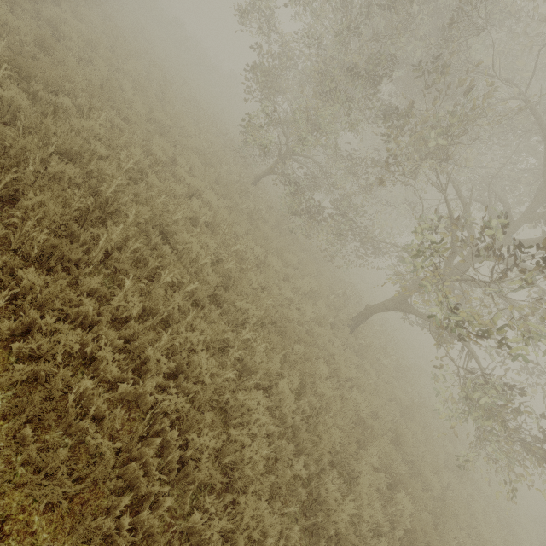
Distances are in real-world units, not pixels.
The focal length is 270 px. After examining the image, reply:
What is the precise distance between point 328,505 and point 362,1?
1535cm

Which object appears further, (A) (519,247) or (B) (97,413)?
(A) (519,247)

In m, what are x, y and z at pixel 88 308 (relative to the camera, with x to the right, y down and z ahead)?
(-2.67, 0.51, 3.95)

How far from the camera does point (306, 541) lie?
4324 millimetres

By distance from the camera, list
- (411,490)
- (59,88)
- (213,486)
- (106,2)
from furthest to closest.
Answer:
(106,2), (59,88), (411,490), (213,486)

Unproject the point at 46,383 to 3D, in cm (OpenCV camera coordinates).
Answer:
(-242, 118, 292)

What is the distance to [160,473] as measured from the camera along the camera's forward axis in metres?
3.49

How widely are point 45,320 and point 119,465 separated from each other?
1.95m

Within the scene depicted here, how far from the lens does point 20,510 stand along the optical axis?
98.9 inches

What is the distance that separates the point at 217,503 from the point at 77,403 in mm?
2120

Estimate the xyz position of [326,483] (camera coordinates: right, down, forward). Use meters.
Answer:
(0.95, 3.74, 4.85)

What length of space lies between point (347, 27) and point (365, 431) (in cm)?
1114

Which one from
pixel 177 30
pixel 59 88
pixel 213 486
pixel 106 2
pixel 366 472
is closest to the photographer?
pixel 213 486

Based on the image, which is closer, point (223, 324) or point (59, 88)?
point (223, 324)

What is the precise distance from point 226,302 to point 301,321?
2.94 m

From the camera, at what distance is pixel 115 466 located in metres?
3.21

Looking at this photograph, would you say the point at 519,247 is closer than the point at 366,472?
Yes

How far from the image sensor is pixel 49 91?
660 centimetres

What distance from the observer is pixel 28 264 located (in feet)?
12.9

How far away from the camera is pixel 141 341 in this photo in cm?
410

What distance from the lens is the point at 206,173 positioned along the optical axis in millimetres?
10422

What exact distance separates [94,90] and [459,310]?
10.8m

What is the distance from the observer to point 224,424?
4598mm
